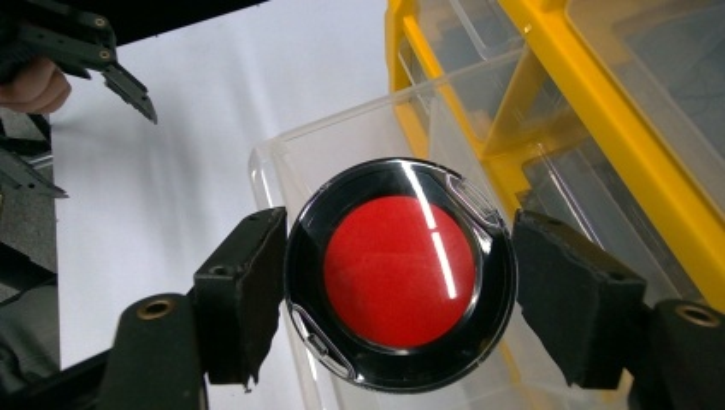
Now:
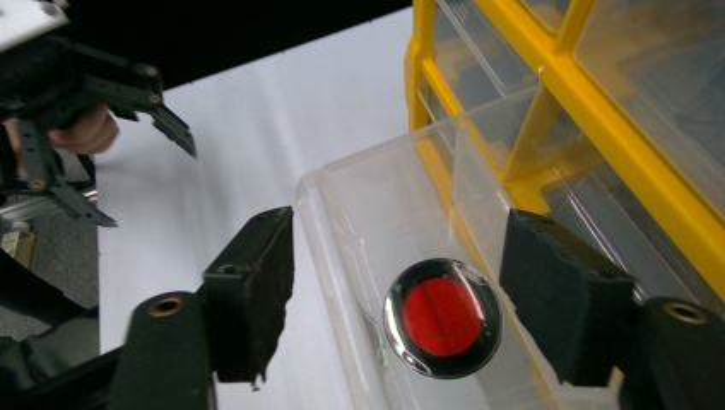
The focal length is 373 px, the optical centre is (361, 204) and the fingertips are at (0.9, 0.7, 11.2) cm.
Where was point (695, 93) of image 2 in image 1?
[695, 62]
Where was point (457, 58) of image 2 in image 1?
[441, 17]
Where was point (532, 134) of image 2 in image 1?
[515, 102]
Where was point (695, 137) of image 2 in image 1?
[685, 110]
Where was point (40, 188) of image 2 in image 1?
out of view
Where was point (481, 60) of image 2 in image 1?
[463, 18]
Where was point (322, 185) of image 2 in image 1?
[278, 155]
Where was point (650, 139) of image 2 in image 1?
[641, 113]
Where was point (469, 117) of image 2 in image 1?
[449, 80]
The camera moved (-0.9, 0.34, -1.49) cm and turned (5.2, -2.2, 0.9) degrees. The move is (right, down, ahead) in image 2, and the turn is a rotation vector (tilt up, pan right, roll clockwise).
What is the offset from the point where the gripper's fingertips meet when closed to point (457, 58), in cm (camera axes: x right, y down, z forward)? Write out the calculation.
In image 1: (441, 17)
Lens distortion: small
Without the rotation = (441, 17) rotated by (-5.2, 2.2, -0.9) degrees = (450, 55)
Parallax in x = 450 - 457 = -7 px, too small to triangulate
Depth ≈ 24.5 cm
Right of the camera = (x - centre x) · depth / focal length = (457 - 361) · 24.5 / 373 = 6.3 cm
Down from the camera = (y - centre y) · depth / focal length = (58 - 204) · 24.5 / 373 = -9.6 cm
Offset = (right, down, depth) - fingertips = (6.3, -9.6, 24.5) - (0.9, 0.7, 11.2) = (5.4, -10.3, 13.3) cm
Between the fingers? no
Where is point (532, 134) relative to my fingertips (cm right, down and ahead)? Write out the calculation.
In image 1: (515, 102)
Lens distortion: small
Without the rotation = (515, 102) rotated by (-5.2, 2.2, -0.9) degrees = (527, 134)
Parallax in x = 527 - 532 = -5 px, too small to triangulate
Depth ≈ 19.1 cm
Right of the camera = (x - centre x) · depth / focal length = (532 - 361) · 19.1 / 373 = 8.8 cm
Down from the camera = (y - centre y) · depth / focal length = (134 - 204) · 19.1 / 373 = -3.6 cm
Offset = (right, down, depth) - fingertips = (8.8, -3.6, 19.1) - (0.9, 0.7, 11.2) = (7.9, -4.3, 7.9) cm
Between the fingers? no
